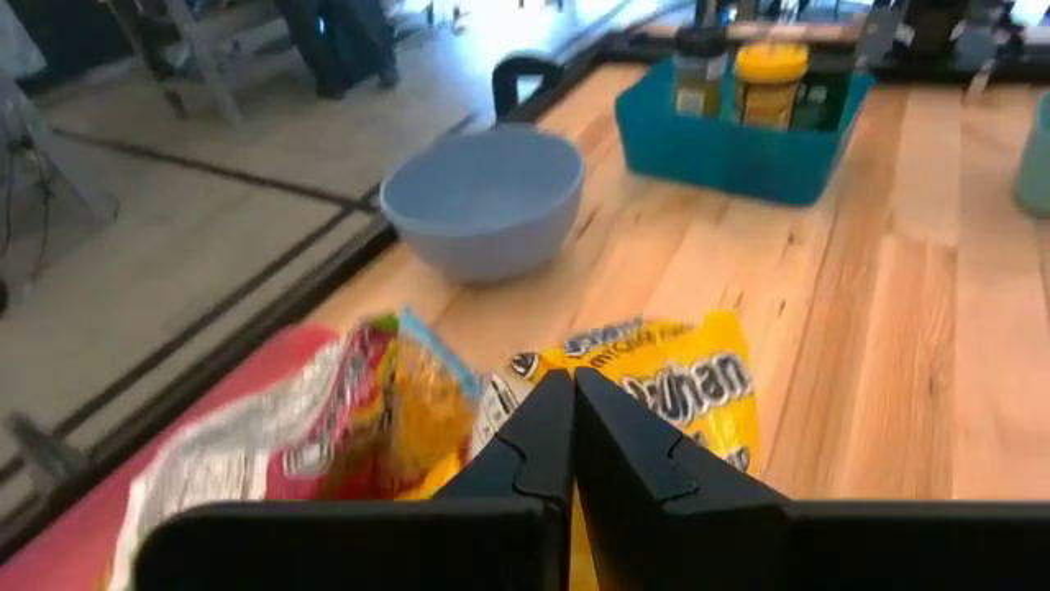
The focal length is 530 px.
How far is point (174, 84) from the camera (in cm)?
329.7
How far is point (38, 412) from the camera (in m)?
1.621
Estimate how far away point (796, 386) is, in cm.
29.9
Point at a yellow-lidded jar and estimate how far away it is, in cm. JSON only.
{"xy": [771, 68], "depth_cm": 37.5}
